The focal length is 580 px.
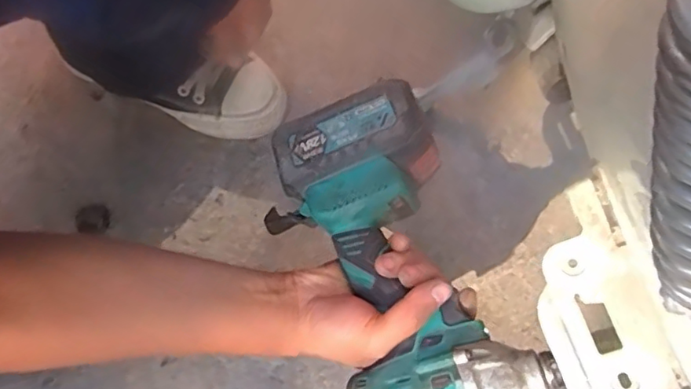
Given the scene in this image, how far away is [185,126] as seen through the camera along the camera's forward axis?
61.6 cm

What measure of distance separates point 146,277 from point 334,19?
0.393 metres

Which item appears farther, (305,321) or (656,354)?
(305,321)

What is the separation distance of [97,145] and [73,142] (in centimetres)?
2.8

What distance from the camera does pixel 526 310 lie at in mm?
530

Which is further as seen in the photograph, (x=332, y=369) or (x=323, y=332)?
(x=332, y=369)

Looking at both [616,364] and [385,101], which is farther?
[385,101]

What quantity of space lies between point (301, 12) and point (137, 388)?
0.425m

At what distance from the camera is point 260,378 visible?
1.739 feet

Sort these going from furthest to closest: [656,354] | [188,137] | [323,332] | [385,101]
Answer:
[188,137] > [385,101] > [323,332] > [656,354]

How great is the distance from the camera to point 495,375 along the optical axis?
1.129 feet

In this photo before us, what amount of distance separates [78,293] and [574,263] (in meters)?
0.297

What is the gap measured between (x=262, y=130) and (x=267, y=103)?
27mm

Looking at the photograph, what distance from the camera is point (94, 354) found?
0.355 metres

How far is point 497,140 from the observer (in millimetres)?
594

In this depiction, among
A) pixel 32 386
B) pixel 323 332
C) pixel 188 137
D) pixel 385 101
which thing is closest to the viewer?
pixel 323 332

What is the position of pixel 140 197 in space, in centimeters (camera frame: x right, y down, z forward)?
(-20.9, 0.3, 59.6)

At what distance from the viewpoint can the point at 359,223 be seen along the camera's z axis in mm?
423

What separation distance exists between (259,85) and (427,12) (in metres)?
0.221

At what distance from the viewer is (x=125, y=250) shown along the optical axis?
388 mm

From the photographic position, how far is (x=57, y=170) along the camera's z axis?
616 millimetres

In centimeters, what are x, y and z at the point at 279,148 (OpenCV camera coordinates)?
(-4.9, -3.4, 43.7)

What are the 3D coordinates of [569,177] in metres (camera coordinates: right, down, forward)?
(0.223, -0.017, 0.576)
